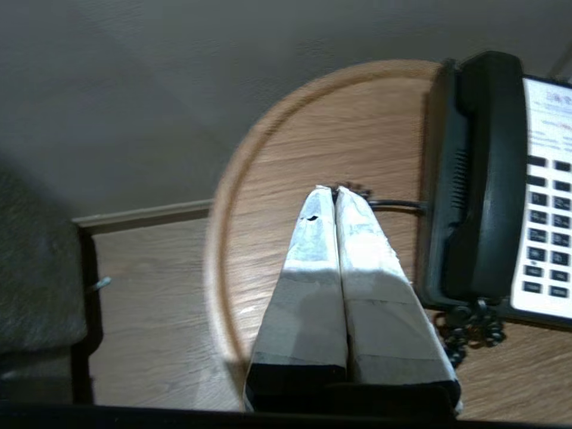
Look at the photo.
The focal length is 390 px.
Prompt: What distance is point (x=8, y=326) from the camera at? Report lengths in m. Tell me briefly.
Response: The distance between the lens and point (x=8, y=326) is 0.478 m.

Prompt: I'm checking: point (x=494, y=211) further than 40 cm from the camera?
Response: no

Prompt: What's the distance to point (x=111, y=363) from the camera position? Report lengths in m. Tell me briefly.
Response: In this image, the depth of point (x=111, y=363) is roughly 0.804 m.

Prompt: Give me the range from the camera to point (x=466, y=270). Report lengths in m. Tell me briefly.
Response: The depth of point (x=466, y=270) is 0.262 m.

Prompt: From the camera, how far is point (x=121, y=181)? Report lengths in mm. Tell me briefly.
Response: The estimated depth of point (x=121, y=181) from the camera is 707 mm.

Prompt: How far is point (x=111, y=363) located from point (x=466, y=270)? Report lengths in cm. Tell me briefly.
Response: Point (x=111, y=363) and point (x=466, y=270) are 77.8 cm apart.

